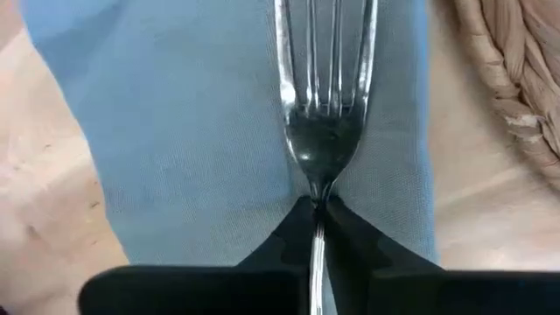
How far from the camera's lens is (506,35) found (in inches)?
3.17

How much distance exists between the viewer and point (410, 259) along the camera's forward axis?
61mm

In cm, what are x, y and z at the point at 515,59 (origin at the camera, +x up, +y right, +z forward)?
(3.0, 6.9, 8.3)

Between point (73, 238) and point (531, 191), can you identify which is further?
point (73, 238)

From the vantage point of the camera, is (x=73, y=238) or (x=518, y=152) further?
(x=73, y=238)

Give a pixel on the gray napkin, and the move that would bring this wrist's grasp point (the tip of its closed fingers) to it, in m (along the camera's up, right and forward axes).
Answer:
[202, 131], offset (0.030, -0.042, 0.003)

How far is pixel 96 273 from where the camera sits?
149 millimetres

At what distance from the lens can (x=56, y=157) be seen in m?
0.13

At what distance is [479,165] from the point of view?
0.10 metres

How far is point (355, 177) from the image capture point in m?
0.11

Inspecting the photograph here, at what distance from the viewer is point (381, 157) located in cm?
10.7

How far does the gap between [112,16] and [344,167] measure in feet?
0.33

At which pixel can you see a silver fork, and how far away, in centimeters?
(323, 131), 10.1 centimeters

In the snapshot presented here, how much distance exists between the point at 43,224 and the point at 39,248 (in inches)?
0.65

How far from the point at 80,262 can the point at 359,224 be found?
0.492ft

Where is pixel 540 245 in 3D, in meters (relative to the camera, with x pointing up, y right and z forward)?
(-0.035, 0.106, 0.116)

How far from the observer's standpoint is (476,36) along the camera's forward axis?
83 millimetres

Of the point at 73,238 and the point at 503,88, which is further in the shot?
the point at 73,238

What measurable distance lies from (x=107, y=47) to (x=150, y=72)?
0.02 metres
